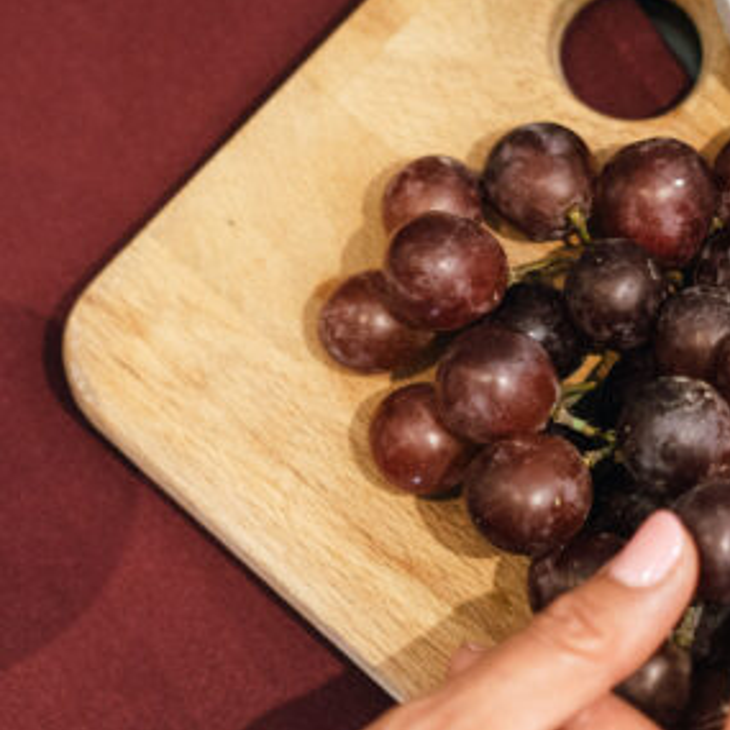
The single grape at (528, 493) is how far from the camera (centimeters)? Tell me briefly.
44.3 centimeters, roughly.

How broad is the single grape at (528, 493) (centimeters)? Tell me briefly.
Approximately 2.2 centimeters.

